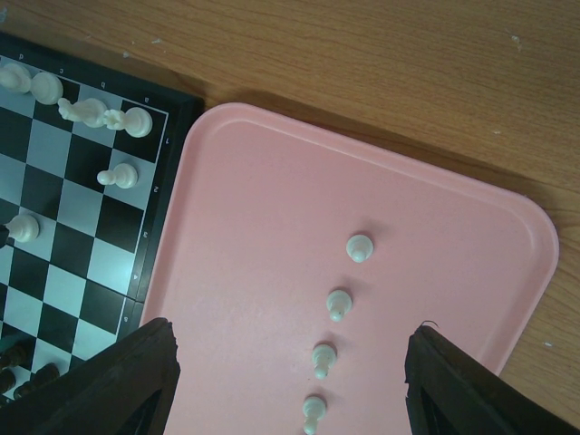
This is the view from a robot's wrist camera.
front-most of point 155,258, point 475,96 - point 475,96
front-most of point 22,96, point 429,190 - point 429,190
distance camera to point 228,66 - 21.9 centimetres
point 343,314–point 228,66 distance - 16.8 centimetres
